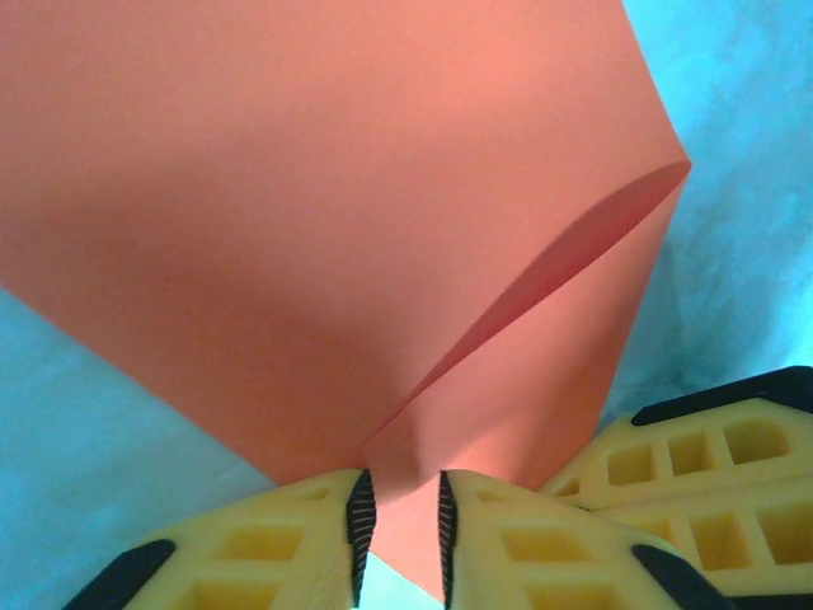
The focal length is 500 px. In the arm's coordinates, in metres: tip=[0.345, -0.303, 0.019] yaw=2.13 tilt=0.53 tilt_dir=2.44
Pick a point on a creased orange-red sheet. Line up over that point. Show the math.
Creased orange-red sheet: at (357, 228)
Going straight down, the gripper lands at: (393, 481)
Offset right in the image ~ -0.007 m
Offset up in the image ~ 0.049 m
Image right, in the arm's axes = (cos(yaw), sin(yaw)) = (cos(2.13), sin(2.13)) = (-0.531, 0.848)
Image up, in the arm's axes = (-sin(yaw), cos(yaw)) = (-0.848, -0.531)
Move = offset right * image right + offset up * image up = -0.007 * (-0.531, 0.848) + 0.049 * (-0.848, -0.531) = (-0.038, -0.032) m
New position = tip + move = (0.345, -0.303) + (-0.038, -0.032) = (0.307, -0.335) m
Length of the move = sqrt((-0.038)**2 + (-0.032)**2) = 0.050 m
Lined up to begin with (within 0.02 m)? 0.050 >= 0.02, so no
